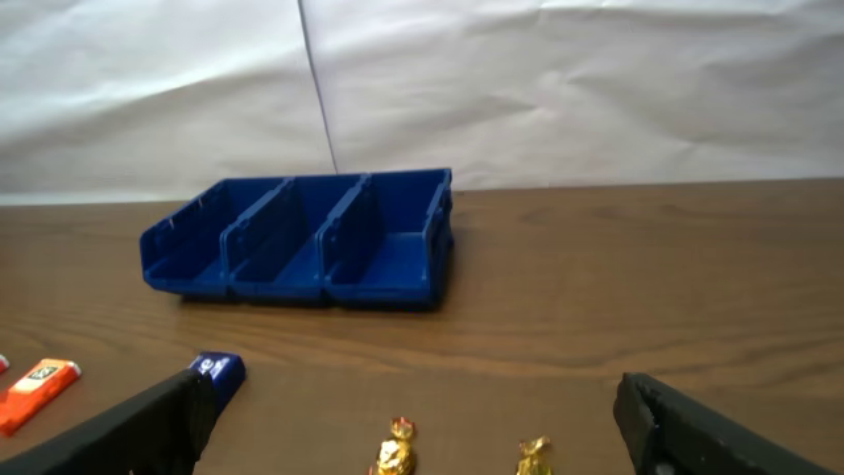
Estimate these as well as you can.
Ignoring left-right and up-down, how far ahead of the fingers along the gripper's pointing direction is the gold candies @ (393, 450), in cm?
9.7 centimeters.
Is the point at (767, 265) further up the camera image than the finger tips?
Yes.
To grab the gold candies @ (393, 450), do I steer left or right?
Left.
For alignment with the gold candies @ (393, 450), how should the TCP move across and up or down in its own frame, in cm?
Left: 1.8 centimeters, down: 16.2 centimeters.
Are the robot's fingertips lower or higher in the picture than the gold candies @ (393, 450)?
Higher.
